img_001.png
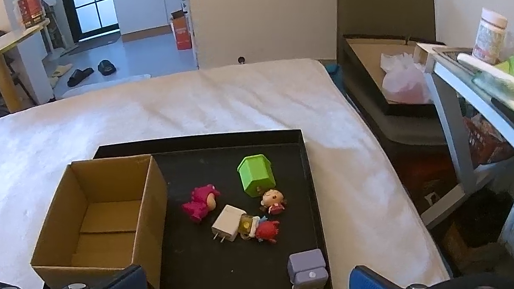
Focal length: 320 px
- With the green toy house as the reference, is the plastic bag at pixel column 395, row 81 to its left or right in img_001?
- right
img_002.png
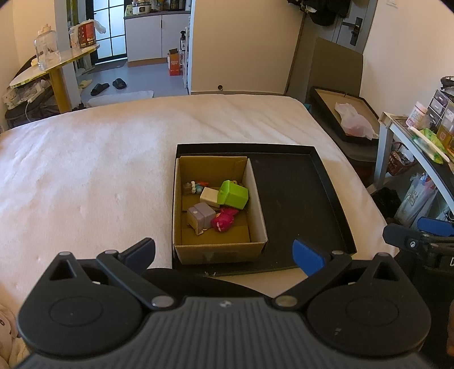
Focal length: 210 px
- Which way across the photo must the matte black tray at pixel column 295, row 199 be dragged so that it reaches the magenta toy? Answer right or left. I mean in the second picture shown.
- left
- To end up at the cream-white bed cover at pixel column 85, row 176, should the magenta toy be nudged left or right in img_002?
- left
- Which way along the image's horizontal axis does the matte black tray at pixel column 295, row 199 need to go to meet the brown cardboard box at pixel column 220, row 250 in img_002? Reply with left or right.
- left
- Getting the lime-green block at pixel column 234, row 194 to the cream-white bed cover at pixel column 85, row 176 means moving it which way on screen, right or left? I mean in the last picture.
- left
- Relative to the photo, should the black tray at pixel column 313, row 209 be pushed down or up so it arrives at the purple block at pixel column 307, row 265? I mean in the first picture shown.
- down
